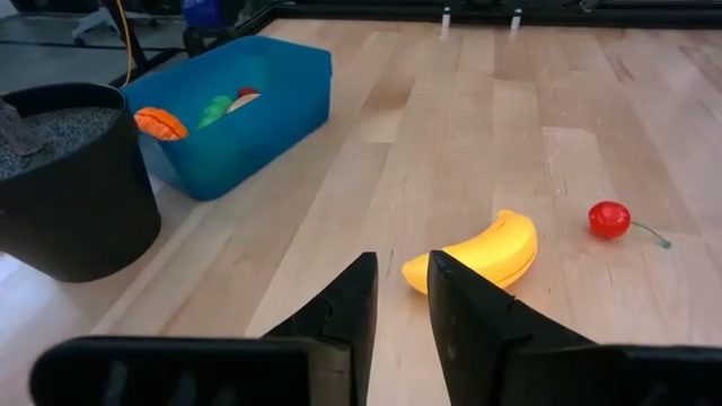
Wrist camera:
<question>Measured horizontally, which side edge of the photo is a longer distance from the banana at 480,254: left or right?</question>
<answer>left</answer>
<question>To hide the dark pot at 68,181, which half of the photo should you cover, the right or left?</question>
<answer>left</answer>
